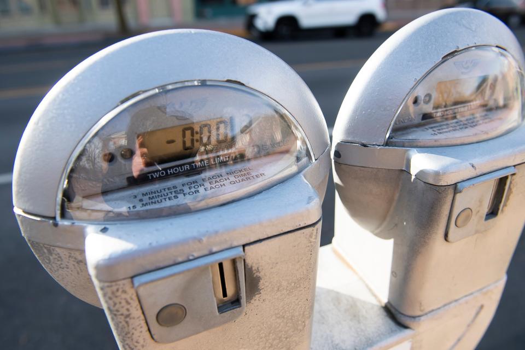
Q: From this photo, how wide is the coin slot seen at (225, 285)?
Options: 2.5cm | 1.4cm
A: 1.4cm
Q: Let me know the length of the clear glass dome seen at (182, 152).
Options: 23.3cm | 13.7cm | 39.6cm | 67.2cm
A: 13.7cm
Q: Report the depth value at the clear glass dome seen at (182, 152).
Options: 34.4cm | 359.5cm | 75.2cm | 164.4cm
A: 34.4cm
Q: What depth does the camera see the coin slot seen at (225, 285) at?
Options: 49.2cm | 33.0cm
A: 33.0cm
Q: How far does the coin slot seen at (225, 285) extend at its longest?
Options: 0.8cm | 1.5cm | 2.8cm | 0.4cm
A: 2.8cm
